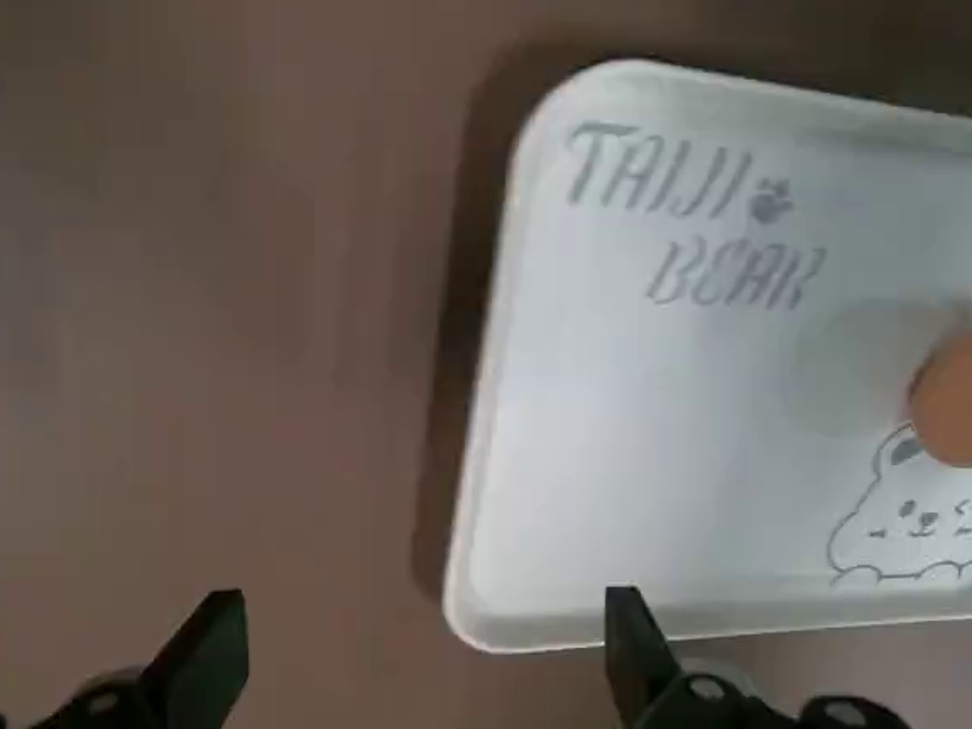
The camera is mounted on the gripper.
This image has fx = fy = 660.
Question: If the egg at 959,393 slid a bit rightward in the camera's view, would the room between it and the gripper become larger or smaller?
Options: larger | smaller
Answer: larger

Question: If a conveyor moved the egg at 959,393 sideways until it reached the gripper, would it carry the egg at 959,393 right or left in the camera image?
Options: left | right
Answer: left

